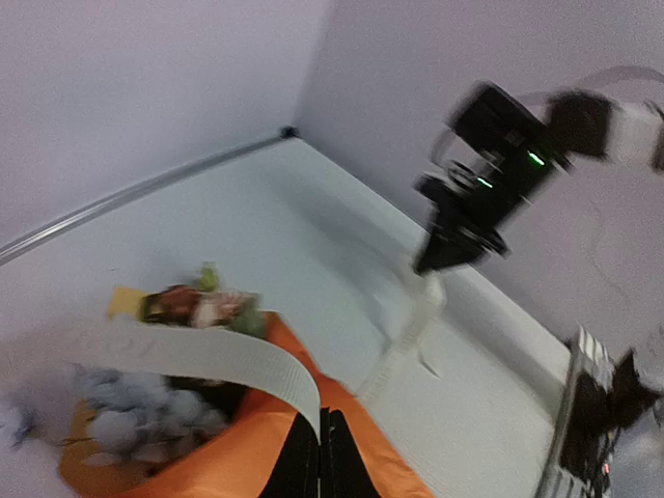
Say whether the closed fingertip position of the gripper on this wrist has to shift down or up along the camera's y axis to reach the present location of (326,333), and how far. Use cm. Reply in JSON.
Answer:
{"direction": "down", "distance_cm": 5.8}

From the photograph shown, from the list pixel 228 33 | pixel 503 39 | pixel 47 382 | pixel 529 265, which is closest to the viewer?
pixel 47 382

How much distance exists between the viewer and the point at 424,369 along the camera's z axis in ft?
1.39

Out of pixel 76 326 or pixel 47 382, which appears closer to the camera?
pixel 47 382

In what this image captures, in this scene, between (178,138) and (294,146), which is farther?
(294,146)

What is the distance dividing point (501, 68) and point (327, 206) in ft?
1.25

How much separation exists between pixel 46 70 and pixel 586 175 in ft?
2.47

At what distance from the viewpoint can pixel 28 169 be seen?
12.91 inches

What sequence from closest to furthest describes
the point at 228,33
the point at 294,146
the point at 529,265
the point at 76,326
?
the point at 76,326, the point at 228,33, the point at 529,265, the point at 294,146

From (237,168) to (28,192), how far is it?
1.098ft

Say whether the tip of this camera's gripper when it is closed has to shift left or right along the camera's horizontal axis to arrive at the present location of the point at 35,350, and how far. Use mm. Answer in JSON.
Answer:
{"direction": "left", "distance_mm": 302}

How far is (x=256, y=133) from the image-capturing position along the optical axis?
24.83 inches

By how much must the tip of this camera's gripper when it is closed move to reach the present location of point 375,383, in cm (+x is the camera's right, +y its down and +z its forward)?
(6.1, 11.4, 29.8)

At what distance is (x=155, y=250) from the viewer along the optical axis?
41.4 centimetres

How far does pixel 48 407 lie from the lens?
9.62 inches

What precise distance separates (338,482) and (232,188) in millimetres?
518

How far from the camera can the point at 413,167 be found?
672 mm

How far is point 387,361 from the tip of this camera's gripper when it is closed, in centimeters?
34.7

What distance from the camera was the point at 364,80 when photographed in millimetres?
668

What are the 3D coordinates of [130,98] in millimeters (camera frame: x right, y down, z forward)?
(-249, -187, 384)

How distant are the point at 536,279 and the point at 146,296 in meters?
0.64

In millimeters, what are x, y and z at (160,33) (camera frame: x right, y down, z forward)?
(-198, -255, 348)

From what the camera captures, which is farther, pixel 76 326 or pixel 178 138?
pixel 178 138

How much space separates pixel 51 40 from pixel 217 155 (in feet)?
1.15

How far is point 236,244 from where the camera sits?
46.4 centimetres

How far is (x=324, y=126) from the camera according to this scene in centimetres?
77.3

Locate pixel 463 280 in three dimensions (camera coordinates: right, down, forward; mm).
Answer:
(239, 65, 570)
